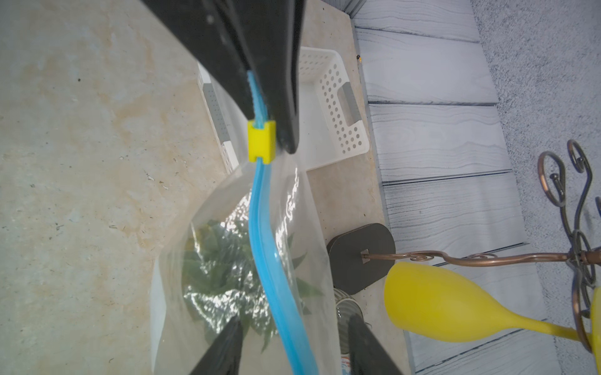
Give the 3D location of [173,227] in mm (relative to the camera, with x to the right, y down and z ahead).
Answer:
(-184, 40, 314)

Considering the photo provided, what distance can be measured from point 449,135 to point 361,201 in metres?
0.226

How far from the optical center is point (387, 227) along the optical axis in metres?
0.535

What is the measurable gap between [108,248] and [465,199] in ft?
2.061

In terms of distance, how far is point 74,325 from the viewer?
25.0 cm

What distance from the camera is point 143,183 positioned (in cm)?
30.4

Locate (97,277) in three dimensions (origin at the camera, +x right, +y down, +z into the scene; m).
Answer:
(-0.254, 0.092, 0.266)

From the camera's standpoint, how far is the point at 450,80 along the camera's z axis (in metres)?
0.453

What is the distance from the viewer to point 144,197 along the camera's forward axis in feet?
0.992

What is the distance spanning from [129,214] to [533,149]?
695 mm

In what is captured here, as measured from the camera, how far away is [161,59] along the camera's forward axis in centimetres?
33.9

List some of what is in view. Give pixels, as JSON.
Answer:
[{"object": "light-blue zip strip", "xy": [262, 226]}]

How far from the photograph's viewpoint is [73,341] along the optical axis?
9.74 inches

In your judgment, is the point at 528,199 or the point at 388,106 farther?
the point at 388,106

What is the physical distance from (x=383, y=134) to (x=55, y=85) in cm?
59.2

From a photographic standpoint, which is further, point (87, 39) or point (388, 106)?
point (388, 106)

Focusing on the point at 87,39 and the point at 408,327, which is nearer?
the point at 408,327

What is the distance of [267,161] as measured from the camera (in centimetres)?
8.4
